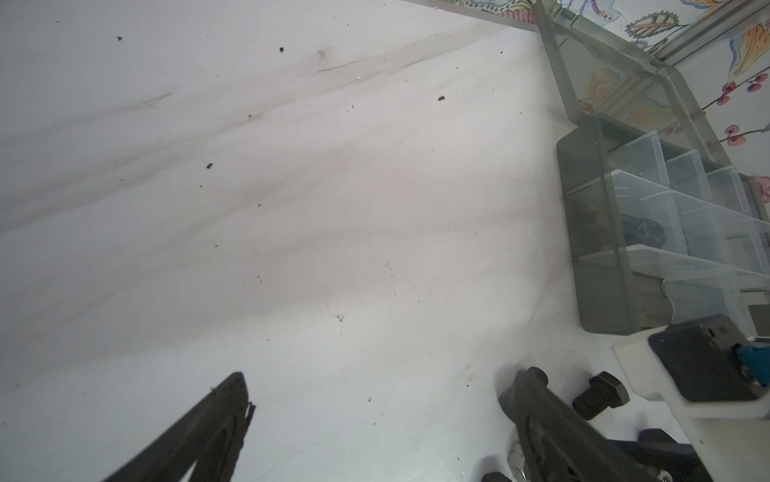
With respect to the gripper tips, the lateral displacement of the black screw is eighteen centimetres right.
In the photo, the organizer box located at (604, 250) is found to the right of the gripper.
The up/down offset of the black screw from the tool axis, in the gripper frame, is twelve centimetres down.
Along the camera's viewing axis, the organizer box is twenty-three centimetres out.
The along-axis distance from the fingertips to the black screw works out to eight centimetres.
